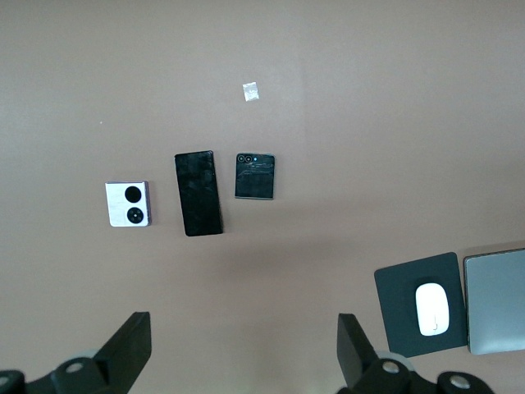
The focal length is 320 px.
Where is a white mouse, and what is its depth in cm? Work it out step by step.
Pixel: (433, 309)
Edge pixels: (416, 311), (448, 307)
Span in the image = √((448 − 416)² + (311 − 307)²) = 32 px
Real span ≈ 6.0 cm
Depth = focal length × real span / span in the image = 320 × 6.0 / 32 = 60.0 cm
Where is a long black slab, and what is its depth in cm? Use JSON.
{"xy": [198, 193], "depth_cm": 59.3}
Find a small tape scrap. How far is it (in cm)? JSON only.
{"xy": [252, 91], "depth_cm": 56.5}
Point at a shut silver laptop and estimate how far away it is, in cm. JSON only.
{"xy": [495, 299], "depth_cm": 61.5}
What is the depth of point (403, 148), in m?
0.576
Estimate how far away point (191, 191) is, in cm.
59.2
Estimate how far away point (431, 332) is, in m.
0.621
